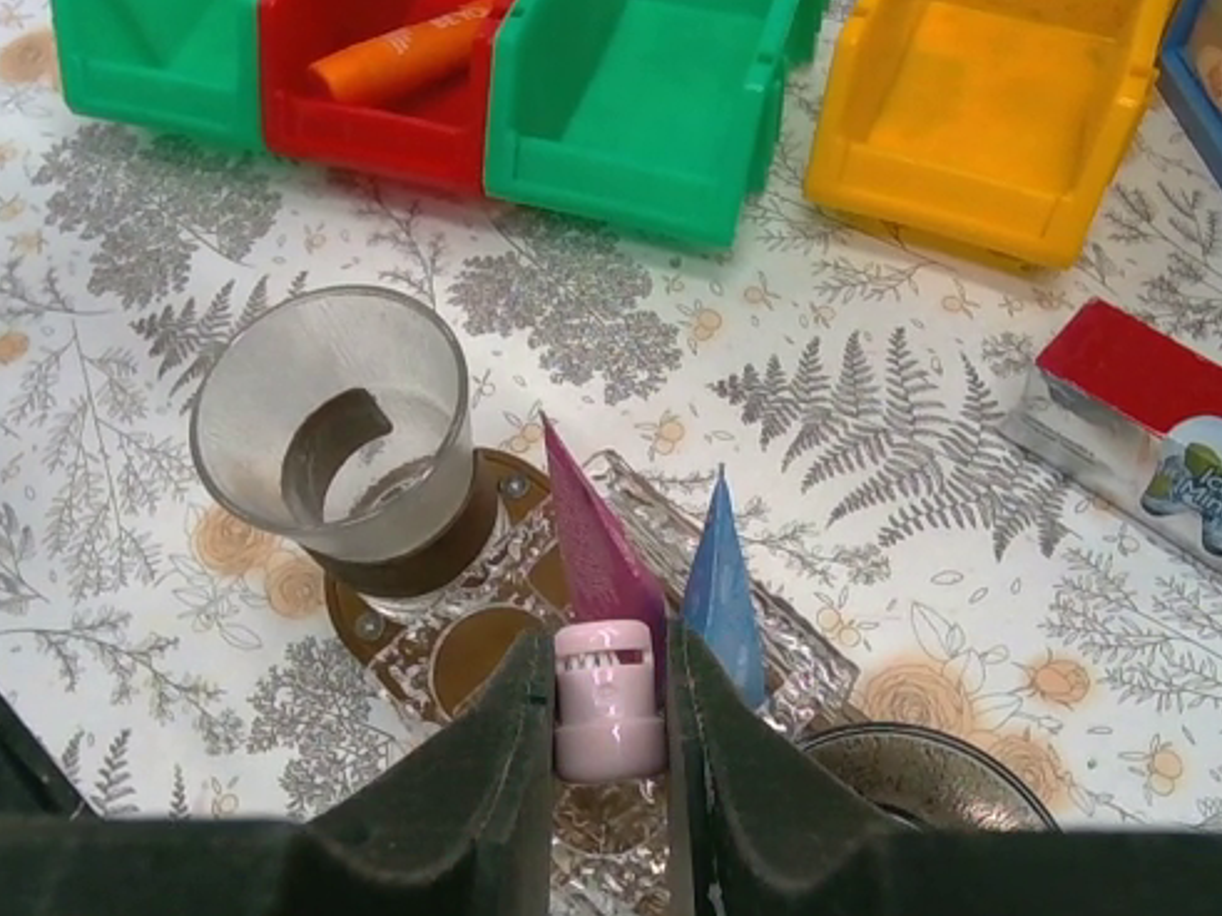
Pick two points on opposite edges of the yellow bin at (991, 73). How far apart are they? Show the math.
Actual size ~ 12.0 cm
Edge pixels: (849, 19), (1145, 99)
Apparent size = sqrt((1145 - 849)**2 + (99 - 19)**2) = 307 px
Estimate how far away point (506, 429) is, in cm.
43.1
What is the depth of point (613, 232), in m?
0.471
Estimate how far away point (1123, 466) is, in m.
0.367
